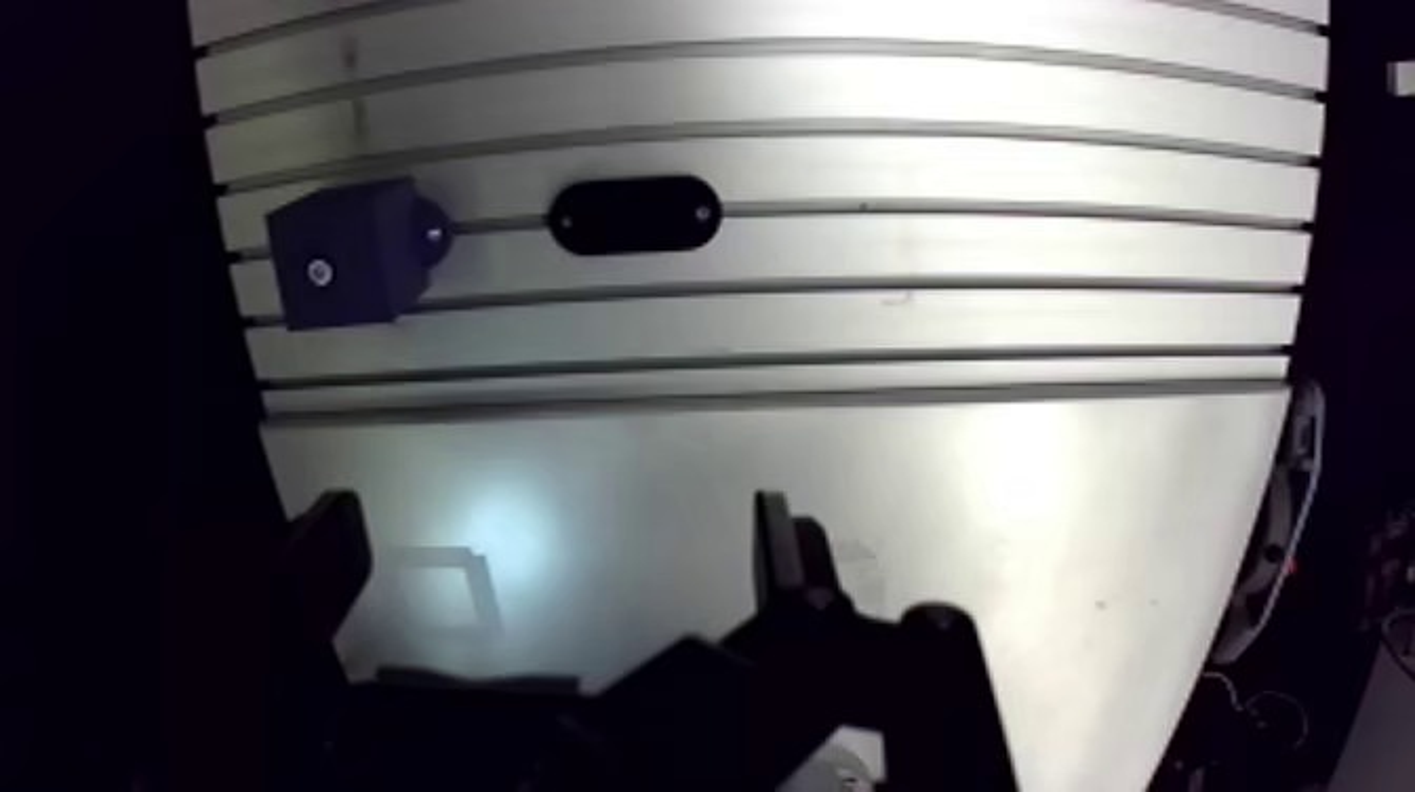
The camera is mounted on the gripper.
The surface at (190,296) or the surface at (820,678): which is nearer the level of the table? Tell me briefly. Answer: It's the surface at (190,296).
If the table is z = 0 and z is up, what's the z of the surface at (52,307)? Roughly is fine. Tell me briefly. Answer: It's 0.16 m up.
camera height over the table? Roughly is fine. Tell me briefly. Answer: The camera is at 0.49 m.
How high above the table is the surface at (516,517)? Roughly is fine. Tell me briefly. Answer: It's 0.00 m up.
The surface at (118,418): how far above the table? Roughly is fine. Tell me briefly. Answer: Its height is 0.13 m.
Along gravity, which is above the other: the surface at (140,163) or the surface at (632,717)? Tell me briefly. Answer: The surface at (632,717) is higher.
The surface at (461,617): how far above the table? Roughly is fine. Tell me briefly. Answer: Its height is 0.00 m.
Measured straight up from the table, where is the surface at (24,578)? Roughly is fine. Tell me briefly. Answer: It's 0.24 m up.
